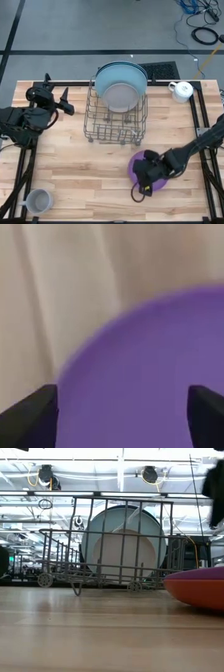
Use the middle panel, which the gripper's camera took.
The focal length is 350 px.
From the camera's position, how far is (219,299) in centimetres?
20.6

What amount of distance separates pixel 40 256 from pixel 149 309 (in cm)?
7.7

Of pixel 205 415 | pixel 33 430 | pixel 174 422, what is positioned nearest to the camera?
pixel 33 430

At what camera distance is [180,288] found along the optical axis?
8.22 inches

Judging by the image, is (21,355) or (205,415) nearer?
(205,415)

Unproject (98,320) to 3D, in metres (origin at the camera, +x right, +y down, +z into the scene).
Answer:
(-0.009, -0.009, 0.212)

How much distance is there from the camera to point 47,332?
0.21 metres

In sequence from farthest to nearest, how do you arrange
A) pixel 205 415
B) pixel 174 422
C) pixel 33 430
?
pixel 174 422 → pixel 205 415 → pixel 33 430

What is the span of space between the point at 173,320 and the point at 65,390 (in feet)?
0.26

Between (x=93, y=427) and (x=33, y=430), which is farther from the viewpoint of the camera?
(x=93, y=427)

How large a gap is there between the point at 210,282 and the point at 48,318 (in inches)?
3.99

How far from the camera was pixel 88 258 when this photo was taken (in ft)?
0.71

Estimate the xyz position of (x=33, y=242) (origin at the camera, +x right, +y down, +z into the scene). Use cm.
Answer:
(-5.1, -6.0, 21.9)

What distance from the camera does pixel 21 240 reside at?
220 mm

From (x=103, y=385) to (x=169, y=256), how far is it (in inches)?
3.48

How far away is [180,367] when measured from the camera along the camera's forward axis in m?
0.21

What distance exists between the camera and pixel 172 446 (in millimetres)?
204

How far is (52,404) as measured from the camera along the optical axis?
0.09m

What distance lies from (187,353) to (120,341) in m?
0.04

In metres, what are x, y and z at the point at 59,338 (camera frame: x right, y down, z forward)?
(-0.033, 0.001, 0.214)

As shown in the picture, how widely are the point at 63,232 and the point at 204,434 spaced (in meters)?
0.17

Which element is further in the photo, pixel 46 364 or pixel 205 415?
pixel 46 364

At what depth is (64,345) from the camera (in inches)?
8.40
